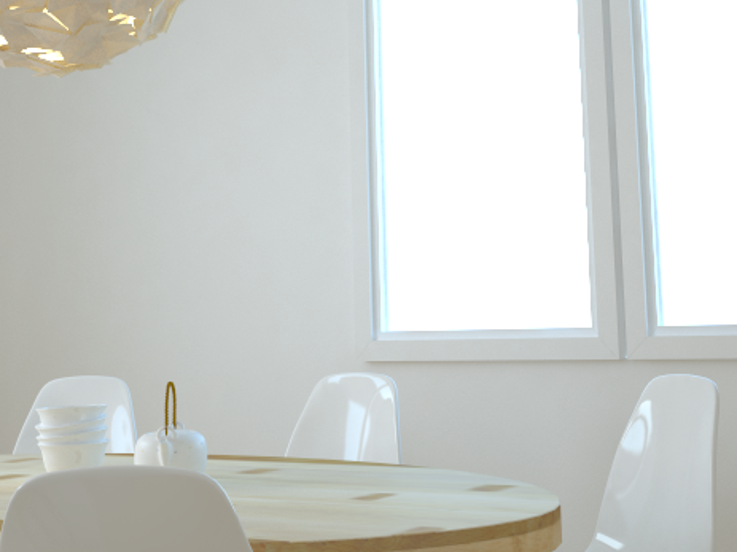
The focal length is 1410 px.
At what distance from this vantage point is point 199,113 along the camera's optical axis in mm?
5056

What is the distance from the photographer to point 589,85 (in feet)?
13.5

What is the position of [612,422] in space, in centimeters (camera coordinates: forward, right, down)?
(415, 71, 42)

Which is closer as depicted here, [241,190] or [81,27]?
[81,27]

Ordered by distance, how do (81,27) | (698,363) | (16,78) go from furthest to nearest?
1. (16,78)
2. (698,363)
3. (81,27)

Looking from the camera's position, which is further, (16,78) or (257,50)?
(16,78)

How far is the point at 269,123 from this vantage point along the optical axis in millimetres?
4874

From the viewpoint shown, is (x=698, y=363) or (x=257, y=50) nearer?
(x=698, y=363)

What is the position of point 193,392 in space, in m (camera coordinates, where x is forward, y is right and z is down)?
(5.06, -0.61, 0.40)

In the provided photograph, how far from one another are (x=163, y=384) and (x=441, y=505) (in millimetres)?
2714

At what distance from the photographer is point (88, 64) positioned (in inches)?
120

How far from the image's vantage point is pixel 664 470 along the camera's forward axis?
3219mm

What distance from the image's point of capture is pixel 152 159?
5185 mm

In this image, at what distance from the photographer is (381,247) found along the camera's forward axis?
4.58 metres

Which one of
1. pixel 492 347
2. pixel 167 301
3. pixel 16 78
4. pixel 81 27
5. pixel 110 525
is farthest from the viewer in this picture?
pixel 16 78

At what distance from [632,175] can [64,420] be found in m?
1.79

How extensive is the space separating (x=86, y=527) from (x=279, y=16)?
3303mm

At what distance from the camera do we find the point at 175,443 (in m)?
2.93

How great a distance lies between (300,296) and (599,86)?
130 centimetres

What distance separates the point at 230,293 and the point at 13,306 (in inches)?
42.5

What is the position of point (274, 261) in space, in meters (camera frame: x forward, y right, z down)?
(4.86, -0.32, -0.05)

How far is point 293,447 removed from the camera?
389 centimetres

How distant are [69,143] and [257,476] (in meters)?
2.66
